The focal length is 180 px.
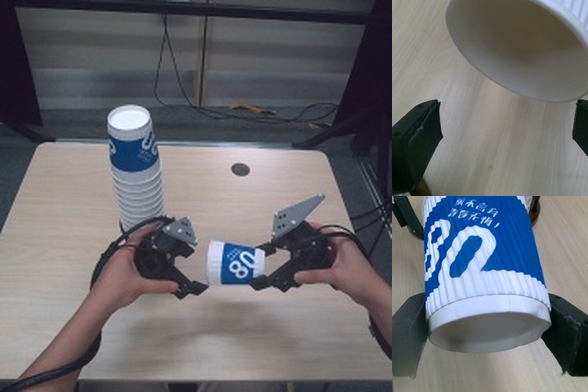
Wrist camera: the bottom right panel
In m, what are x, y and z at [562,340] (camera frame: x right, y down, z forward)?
(0.031, 0.020, 0.081)

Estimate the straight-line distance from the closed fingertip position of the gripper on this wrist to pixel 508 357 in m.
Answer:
0.119

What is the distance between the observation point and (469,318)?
64mm

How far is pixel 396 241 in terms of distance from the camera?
0.915 ft

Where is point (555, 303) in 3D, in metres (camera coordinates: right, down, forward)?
(0.030, 0.004, 0.089)

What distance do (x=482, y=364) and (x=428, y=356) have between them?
0.215ft

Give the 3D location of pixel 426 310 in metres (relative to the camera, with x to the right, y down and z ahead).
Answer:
(-0.027, 0.007, 0.073)

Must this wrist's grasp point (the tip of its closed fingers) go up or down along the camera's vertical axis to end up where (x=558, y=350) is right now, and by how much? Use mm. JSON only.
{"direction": "down", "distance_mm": 19}

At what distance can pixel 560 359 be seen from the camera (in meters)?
0.084

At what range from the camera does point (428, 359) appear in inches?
8.12

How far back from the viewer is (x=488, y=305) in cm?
6.3

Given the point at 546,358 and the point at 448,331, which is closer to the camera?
the point at 448,331

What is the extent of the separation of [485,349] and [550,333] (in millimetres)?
33

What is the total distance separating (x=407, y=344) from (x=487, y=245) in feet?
0.160

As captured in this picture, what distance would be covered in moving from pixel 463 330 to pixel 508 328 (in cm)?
2.0

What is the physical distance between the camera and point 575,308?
8.4 cm

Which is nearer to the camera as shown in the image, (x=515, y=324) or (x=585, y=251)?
(x=515, y=324)

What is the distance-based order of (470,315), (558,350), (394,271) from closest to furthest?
(470,315) → (558,350) → (394,271)

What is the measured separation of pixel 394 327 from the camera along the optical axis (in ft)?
0.205

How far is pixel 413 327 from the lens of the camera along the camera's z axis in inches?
2.68

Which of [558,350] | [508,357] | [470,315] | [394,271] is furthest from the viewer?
[394,271]

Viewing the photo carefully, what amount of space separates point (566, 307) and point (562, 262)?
7.50 inches

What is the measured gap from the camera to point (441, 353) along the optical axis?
0.208 metres

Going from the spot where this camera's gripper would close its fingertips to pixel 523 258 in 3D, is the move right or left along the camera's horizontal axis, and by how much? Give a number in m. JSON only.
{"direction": "right", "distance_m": 0.019}

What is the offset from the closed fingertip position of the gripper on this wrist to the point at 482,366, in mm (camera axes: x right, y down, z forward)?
(-3, 77, 91)

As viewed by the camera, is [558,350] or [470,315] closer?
[470,315]

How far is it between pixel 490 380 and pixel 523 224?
0.573 ft
